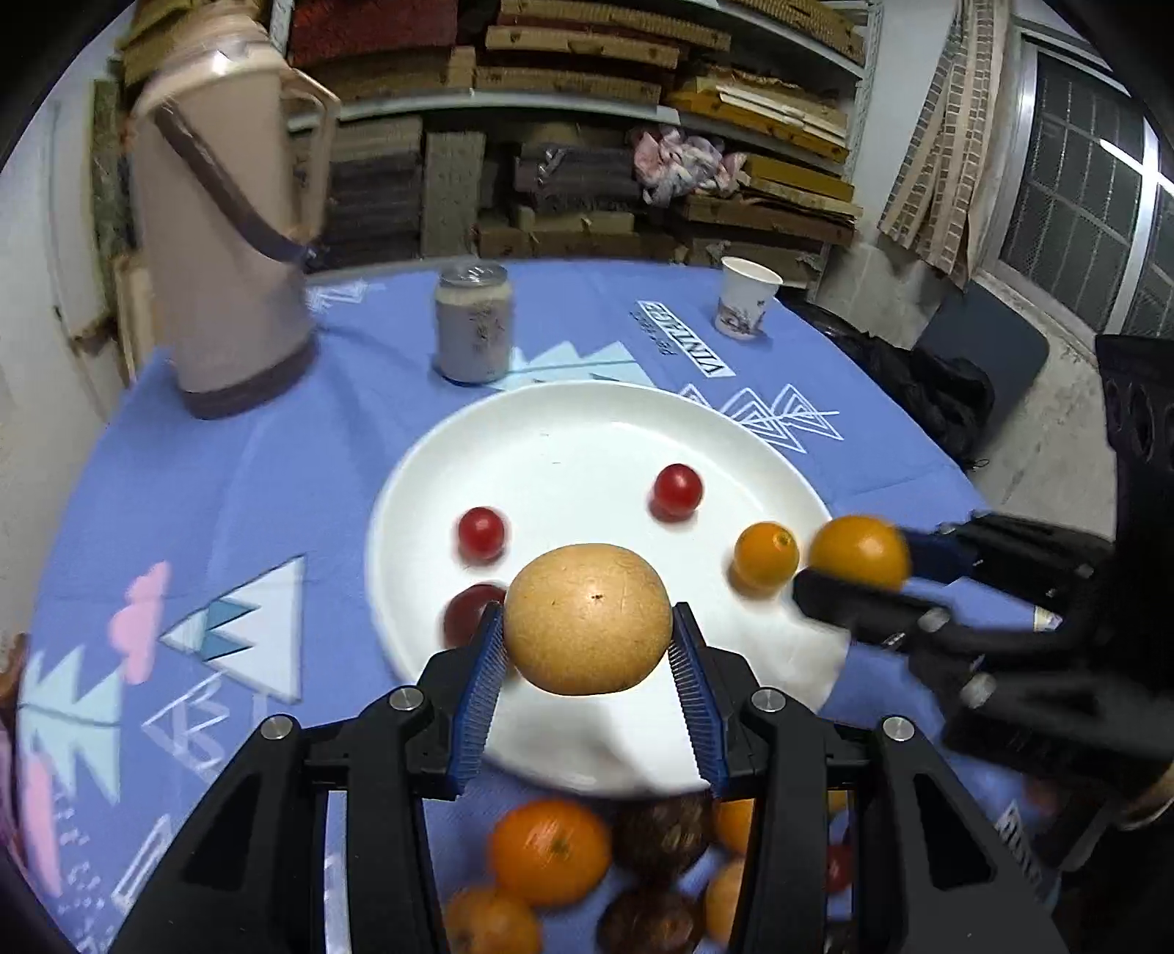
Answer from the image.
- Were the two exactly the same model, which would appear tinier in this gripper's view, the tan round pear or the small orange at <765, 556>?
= the small orange
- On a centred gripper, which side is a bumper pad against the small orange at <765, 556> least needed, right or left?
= left
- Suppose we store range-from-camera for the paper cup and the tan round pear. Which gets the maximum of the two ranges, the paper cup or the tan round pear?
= the paper cup
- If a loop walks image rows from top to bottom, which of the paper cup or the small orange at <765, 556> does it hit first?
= the paper cup
